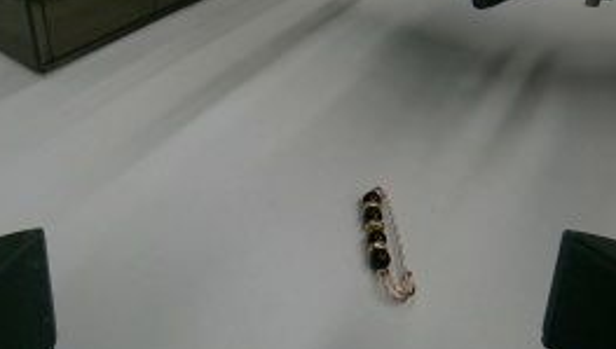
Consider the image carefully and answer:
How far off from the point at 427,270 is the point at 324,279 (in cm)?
4.3

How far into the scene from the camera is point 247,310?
0.558 ft

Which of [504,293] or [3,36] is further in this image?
[3,36]

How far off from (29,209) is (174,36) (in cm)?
13.8

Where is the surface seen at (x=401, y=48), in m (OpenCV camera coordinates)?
(0.055, -0.076, 0.322)

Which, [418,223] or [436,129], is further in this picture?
[436,129]

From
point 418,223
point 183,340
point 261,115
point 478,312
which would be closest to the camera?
point 183,340

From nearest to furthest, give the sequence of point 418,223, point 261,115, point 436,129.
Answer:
1. point 418,223
2. point 261,115
3. point 436,129

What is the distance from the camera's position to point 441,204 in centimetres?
22.9

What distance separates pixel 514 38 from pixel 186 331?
30.1cm

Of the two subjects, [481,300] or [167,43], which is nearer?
[481,300]

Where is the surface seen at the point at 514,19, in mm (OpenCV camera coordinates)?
(143, -108, 382)

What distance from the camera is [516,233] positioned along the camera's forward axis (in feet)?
0.74

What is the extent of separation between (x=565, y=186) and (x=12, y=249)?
249 millimetres

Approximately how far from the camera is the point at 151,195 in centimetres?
19.7

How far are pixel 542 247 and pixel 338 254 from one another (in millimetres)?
91

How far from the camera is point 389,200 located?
0.22 meters

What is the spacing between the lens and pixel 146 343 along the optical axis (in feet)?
0.50

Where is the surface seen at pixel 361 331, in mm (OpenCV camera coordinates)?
(18, 54, 174)

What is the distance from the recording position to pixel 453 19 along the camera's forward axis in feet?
1.19

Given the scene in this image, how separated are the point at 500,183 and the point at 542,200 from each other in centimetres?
2.0

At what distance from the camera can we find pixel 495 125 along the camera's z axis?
0.927ft

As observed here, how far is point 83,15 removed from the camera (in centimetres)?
23.9
